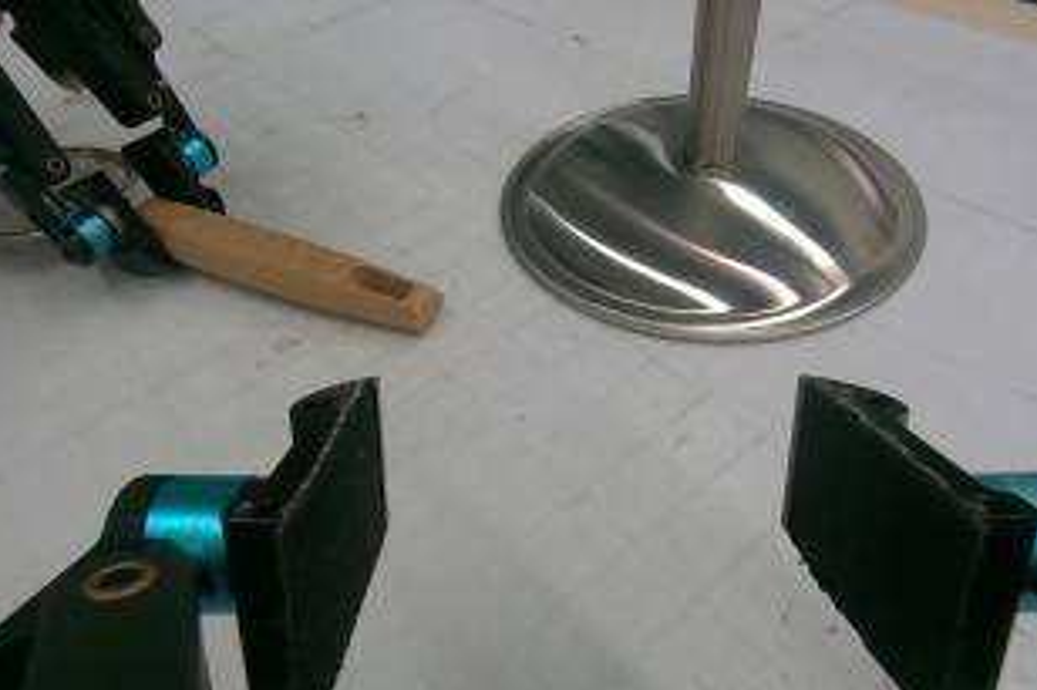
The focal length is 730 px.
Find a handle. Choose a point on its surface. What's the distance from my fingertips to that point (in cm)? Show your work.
Where the fingertips would meet: pixel (567, 459), depth: about 11.2 cm
Handle: pixel (287, 267), depth: about 23.5 cm
Forward = object depth - fingertip depth = 23.5 - 11.2 = 12.3 cm
Right of the fingertips: about -8.0 cm
Down from the fingertips: about -5.3 cm
Distance = sqrt(forward^2 + right^2 + down^2) = sqrt(12.3^2 + (-8.0)^2 + (-5.3)^2) = 15.6 cm
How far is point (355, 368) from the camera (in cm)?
22.5
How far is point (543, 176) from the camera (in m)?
0.276
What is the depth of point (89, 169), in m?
0.318
